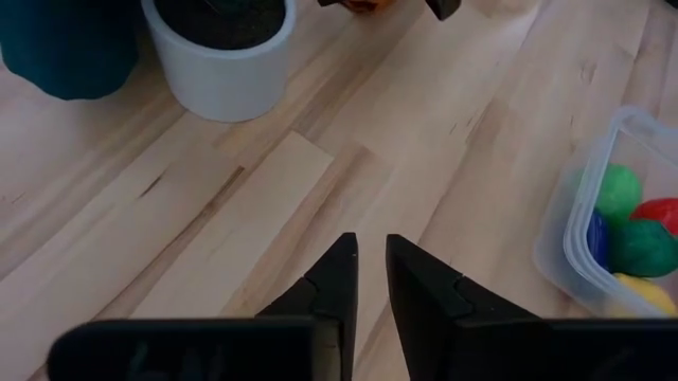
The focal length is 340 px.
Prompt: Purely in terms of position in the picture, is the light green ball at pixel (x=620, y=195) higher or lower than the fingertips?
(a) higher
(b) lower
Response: (a)

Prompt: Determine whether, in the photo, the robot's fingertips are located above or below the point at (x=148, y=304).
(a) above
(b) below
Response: (a)

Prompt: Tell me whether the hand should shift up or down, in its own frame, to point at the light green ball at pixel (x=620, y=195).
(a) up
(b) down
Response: (b)

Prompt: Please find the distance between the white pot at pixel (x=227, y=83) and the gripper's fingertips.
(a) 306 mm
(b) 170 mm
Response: (b)

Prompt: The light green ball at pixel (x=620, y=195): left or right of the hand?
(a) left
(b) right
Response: (b)

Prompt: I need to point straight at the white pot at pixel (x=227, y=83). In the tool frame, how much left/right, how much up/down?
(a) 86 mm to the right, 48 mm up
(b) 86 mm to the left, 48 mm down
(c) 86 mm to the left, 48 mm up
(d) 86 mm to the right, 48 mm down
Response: (c)

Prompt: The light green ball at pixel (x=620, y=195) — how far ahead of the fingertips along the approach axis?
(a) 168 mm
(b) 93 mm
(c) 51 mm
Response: (a)

